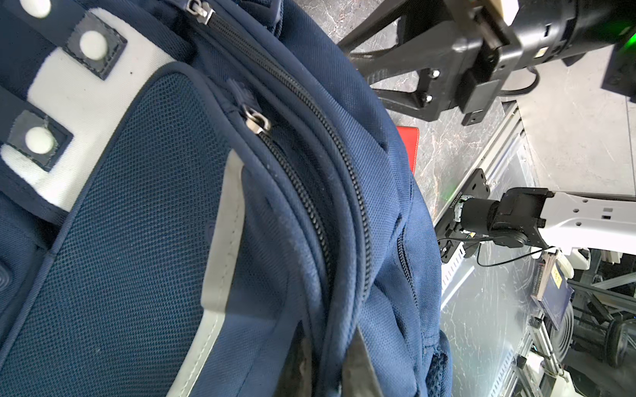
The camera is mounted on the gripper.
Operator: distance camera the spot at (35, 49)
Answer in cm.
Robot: Approximately 12.4 cm.
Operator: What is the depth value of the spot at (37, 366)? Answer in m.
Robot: The depth is 0.128 m.
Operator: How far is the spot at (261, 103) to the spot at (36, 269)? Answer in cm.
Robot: That's roughly 13.2 cm.
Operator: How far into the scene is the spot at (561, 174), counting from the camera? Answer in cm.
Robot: Roughly 63.9 cm.
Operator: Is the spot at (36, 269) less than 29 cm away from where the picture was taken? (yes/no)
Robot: Yes
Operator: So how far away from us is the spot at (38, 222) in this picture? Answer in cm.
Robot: It's roughly 12.7 cm from the lens.
